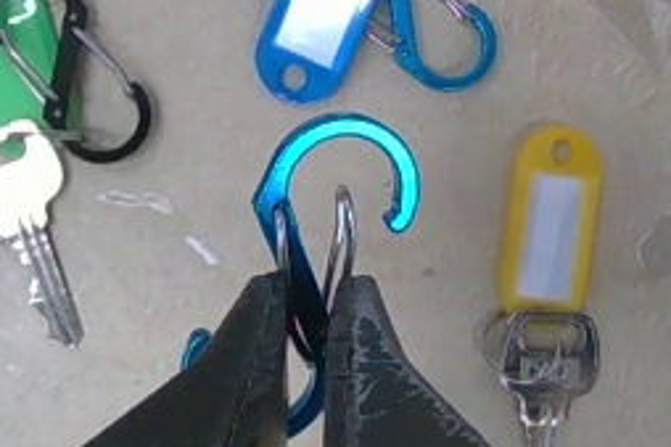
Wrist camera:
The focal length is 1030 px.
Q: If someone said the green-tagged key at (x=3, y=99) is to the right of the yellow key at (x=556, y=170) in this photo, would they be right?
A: no
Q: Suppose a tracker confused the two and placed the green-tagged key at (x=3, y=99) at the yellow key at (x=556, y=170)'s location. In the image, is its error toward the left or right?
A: right
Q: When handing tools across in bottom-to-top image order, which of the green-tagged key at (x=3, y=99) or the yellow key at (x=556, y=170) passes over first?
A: the yellow key
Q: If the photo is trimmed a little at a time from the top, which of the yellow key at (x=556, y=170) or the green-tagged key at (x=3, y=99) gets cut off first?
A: the green-tagged key
